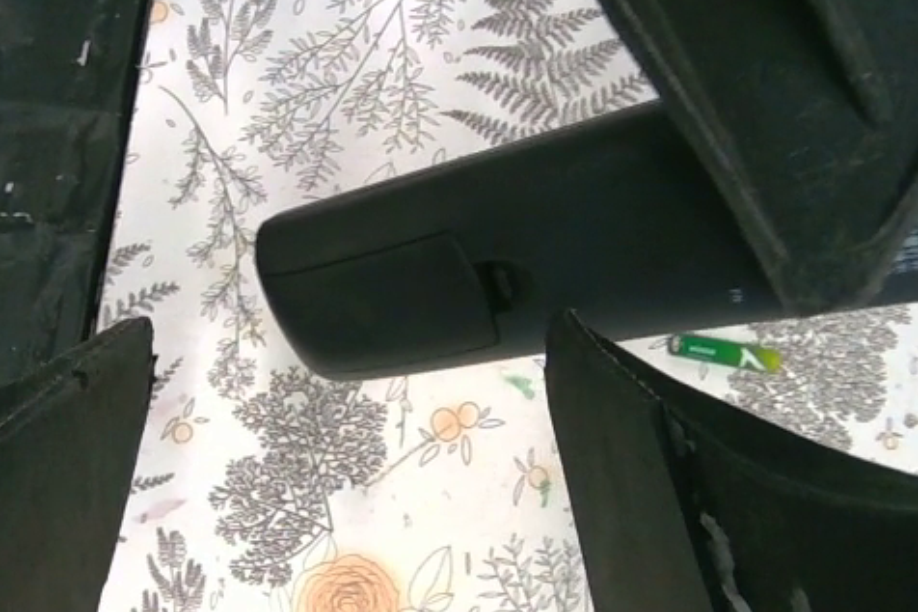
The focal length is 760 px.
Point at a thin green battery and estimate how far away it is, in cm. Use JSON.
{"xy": [760, 360], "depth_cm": 30.7}
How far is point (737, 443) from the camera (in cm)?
8.6
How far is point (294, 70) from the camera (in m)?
0.322
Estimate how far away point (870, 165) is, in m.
0.112
